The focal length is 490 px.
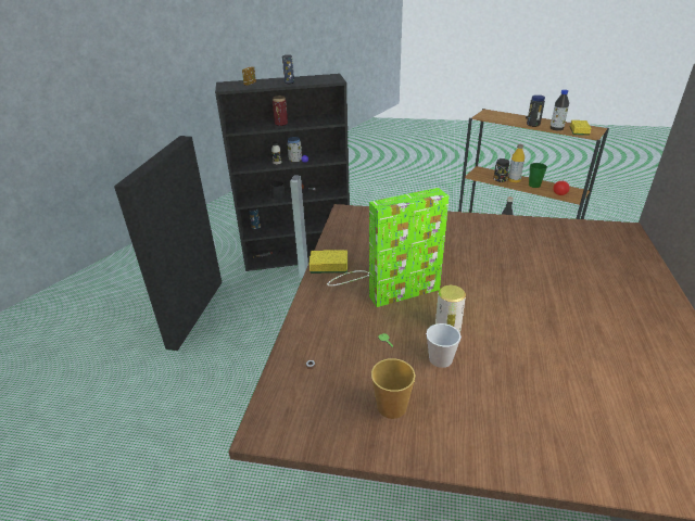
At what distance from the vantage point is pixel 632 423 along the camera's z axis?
102.3cm

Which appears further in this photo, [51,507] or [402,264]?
[51,507]

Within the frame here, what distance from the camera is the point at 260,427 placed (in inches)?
40.89

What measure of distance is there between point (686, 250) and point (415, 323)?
0.801 metres

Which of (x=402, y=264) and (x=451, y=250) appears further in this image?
(x=451, y=250)

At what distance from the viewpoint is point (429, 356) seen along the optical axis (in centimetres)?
117.5

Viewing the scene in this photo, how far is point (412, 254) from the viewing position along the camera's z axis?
1.304 meters

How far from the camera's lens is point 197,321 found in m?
2.690

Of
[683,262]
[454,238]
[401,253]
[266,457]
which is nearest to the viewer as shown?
[266,457]

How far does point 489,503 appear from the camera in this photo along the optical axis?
180.6cm

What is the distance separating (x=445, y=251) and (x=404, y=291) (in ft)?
0.963

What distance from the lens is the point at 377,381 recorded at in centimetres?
105.7

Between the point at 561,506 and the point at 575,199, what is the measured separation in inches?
71.51

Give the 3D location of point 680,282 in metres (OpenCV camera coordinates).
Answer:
(0.947, 0.063, 1.401)

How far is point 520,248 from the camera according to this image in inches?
62.55

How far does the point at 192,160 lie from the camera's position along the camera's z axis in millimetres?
2496

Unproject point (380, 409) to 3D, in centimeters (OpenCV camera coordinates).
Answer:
(7.0, 31.7, 104.6)

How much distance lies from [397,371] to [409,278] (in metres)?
0.347

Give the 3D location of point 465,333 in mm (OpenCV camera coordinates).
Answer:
(302, 188, 1261)

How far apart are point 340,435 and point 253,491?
105.1 centimetres

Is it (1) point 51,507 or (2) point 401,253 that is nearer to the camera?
(2) point 401,253

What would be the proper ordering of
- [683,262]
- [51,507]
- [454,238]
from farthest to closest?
[51,507] > [454,238] > [683,262]

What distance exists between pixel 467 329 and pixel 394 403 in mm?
360
